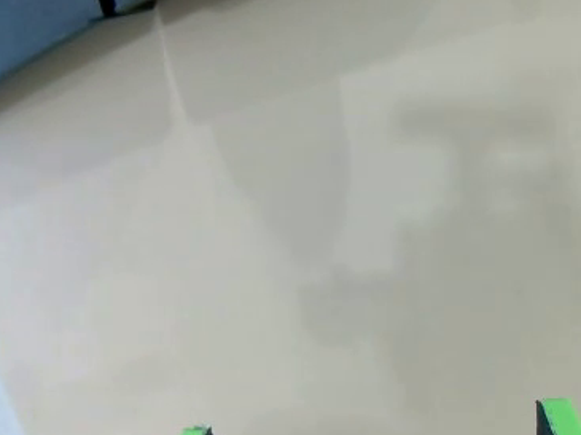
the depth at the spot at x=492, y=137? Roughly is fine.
302 millimeters
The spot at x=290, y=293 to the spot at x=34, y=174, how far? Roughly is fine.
210 millimeters
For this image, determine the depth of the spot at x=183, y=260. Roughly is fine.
365 millimeters
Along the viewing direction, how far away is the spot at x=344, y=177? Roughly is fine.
329 millimeters
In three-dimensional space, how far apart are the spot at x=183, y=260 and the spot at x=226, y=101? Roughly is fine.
103 millimeters
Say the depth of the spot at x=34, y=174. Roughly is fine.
395 millimeters
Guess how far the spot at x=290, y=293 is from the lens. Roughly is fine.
346 millimeters
